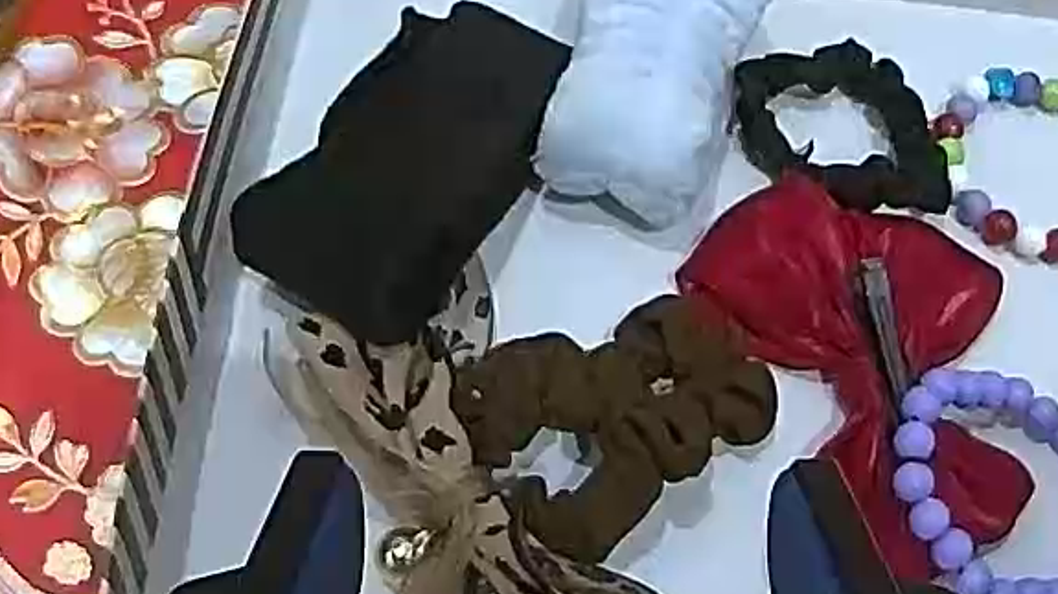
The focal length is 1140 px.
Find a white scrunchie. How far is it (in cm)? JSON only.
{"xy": [655, 68], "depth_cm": 28.1}
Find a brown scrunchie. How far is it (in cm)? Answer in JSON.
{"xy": [622, 396], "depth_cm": 25.6}
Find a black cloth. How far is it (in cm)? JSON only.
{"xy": [398, 166], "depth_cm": 26.2}
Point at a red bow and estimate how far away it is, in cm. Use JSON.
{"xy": [843, 289], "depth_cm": 27.4}
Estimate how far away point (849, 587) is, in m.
0.097
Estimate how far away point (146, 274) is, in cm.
29.3
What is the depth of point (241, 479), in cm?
26.2
